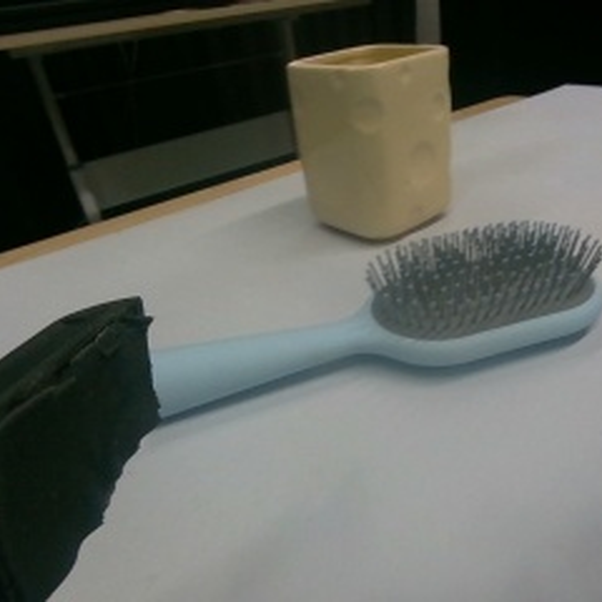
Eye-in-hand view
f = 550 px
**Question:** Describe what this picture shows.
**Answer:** A light blue hairbrush with grey bristles lies on a white surface in front of a pale yellow square cup, with a dark gripper finger at the left edge.

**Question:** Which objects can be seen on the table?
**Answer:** A hairbrush and a square cup

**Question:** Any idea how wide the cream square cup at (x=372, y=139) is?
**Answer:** 0.102 meters

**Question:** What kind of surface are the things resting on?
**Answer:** They are on a flat white tabletop with a light wood-coloured edge.

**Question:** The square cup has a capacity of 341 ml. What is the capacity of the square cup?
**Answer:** 341 ml

